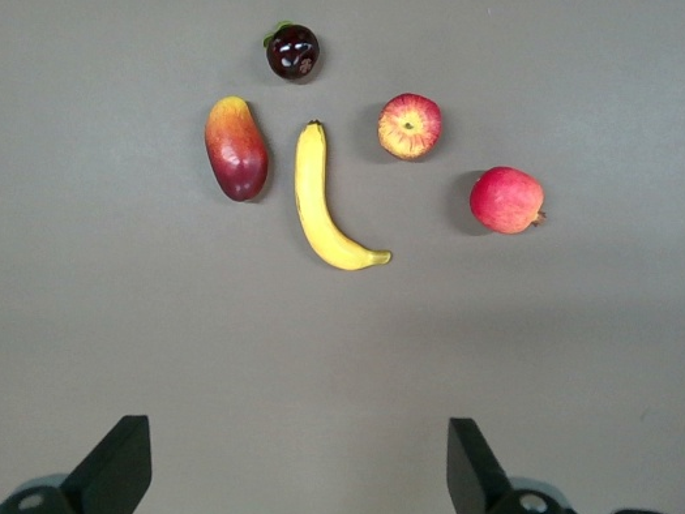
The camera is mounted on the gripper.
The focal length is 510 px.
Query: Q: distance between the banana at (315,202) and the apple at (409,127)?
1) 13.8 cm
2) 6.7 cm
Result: 1
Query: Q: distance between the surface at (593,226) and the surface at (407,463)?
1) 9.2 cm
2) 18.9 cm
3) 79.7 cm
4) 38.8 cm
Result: 4
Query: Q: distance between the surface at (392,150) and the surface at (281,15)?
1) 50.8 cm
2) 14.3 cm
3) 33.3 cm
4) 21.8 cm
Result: 4
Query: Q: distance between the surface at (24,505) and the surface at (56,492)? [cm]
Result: 0.6 cm.
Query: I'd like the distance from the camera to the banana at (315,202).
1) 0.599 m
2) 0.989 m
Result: 1
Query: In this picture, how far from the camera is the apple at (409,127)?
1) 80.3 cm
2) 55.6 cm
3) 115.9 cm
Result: 2
